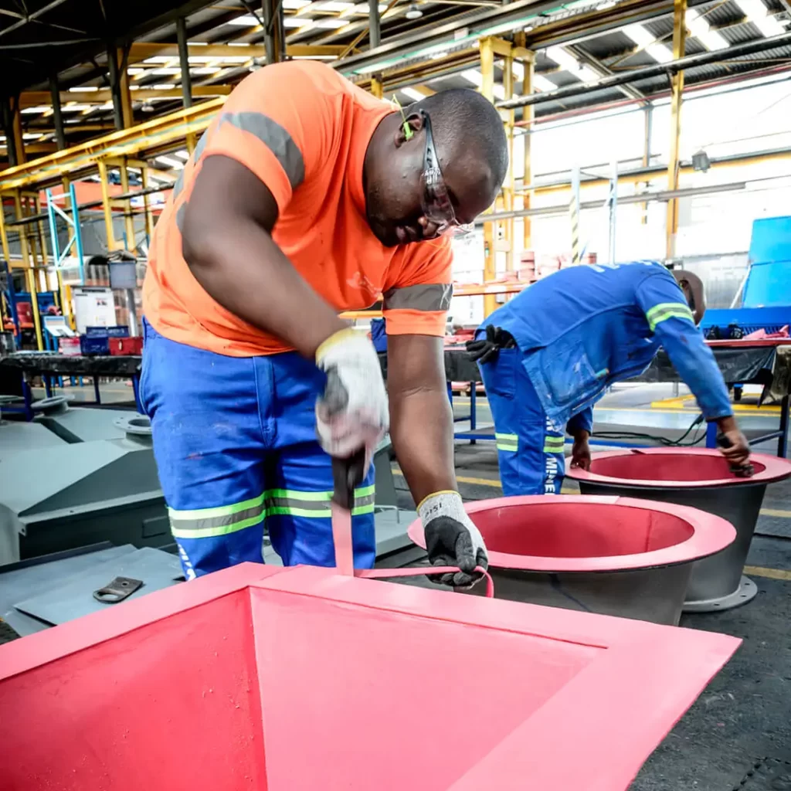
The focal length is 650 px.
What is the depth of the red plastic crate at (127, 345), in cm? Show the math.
Opposite edges: (108, 345), (142, 345)
True span ~ 30.7 cm
Apparent span = 142 - 108 = 34 px
Distance = focal length * true span / apparent span = 650 * 30.7 / 34 = 586.9 cm
